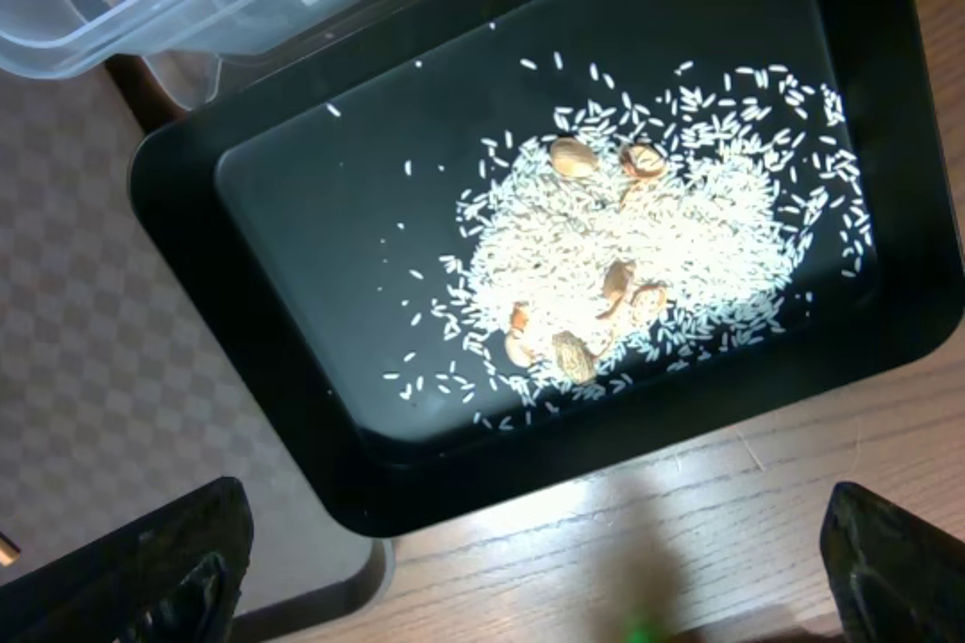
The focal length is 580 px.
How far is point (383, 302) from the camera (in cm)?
25.9
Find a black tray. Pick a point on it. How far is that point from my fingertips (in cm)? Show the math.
Where the fingertips would meet: at (527, 531), depth ≈ 9.5 cm
Black tray: at (261, 224), depth ≈ 24.9 cm
Ahead = object depth - fingertip depth = 24.9 - 9.5 = 15.4 cm
Right of the fingertips ≈ -11.4 cm
Down from the fingertips ≈ -7.6 cm
Straight-line distance = √(ahead² + right² + down²) = √(15.4² + (-11.4)² + (-7.6)²) = 20.6 cm
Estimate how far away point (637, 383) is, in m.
0.269
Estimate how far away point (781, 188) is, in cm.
23.7
